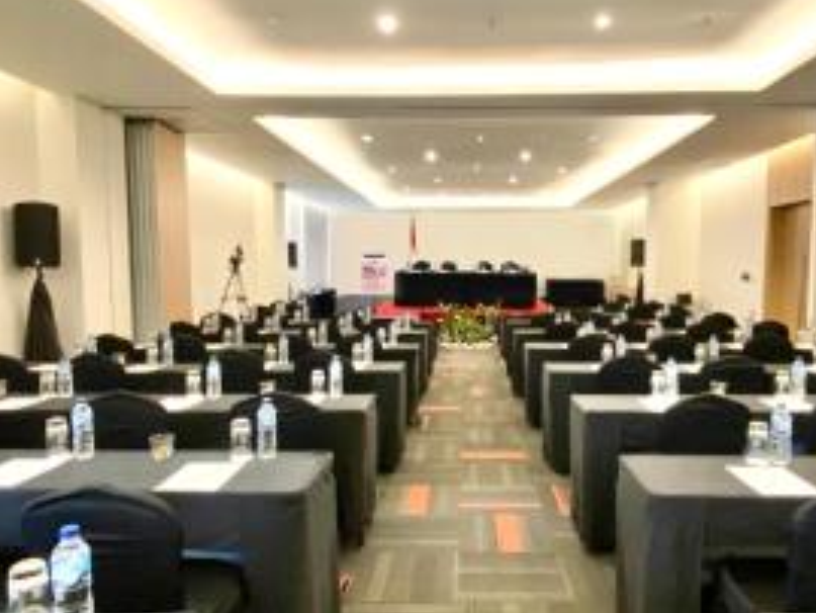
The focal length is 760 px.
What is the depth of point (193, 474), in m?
2.88
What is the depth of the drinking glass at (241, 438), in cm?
324.2
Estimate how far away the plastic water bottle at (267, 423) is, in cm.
324.6
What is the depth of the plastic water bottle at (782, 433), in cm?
324.2
